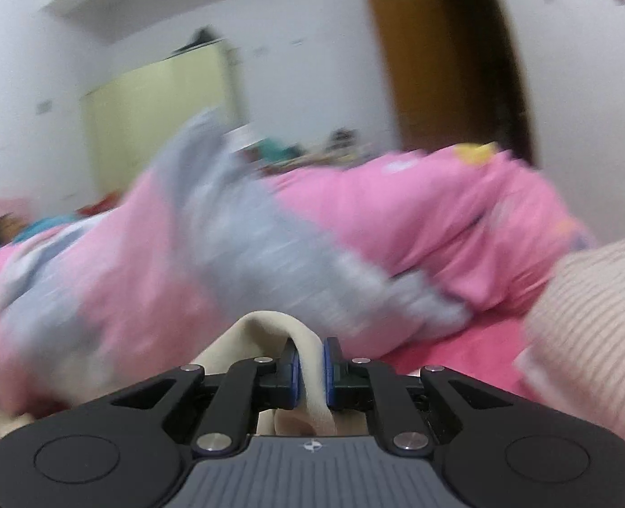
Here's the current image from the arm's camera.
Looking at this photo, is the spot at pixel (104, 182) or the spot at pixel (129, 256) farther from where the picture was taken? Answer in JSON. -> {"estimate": "spot at pixel (104, 182)"}
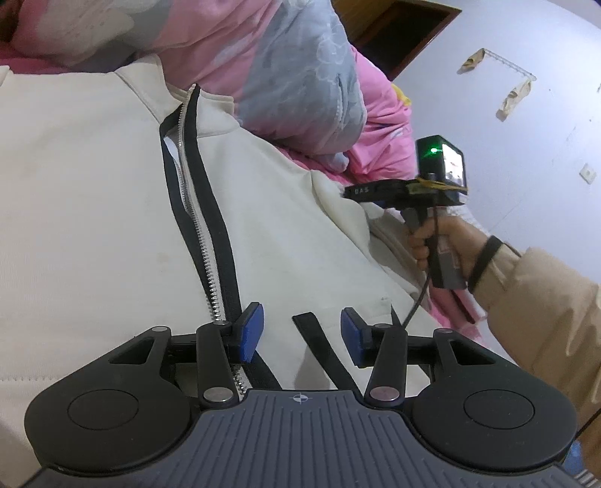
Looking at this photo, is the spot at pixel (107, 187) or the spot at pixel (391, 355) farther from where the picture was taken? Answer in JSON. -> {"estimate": "spot at pixel (107, 187)"}
